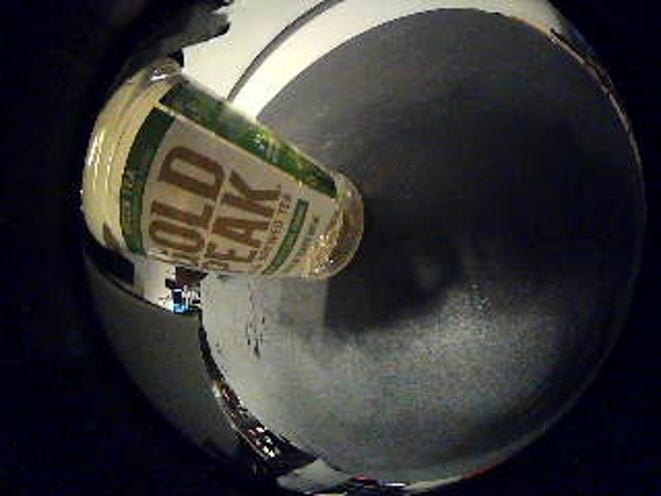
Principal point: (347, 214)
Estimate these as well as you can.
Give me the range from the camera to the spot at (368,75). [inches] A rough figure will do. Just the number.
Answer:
7
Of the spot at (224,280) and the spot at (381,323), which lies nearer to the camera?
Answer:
spot at (381,323)
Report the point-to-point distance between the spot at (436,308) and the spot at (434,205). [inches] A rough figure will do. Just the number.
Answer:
2
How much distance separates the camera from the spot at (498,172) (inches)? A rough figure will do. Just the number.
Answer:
3
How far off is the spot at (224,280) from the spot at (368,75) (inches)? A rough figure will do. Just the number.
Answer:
16
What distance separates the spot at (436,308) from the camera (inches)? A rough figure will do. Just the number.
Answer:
3
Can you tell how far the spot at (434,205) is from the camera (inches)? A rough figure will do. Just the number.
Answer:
3
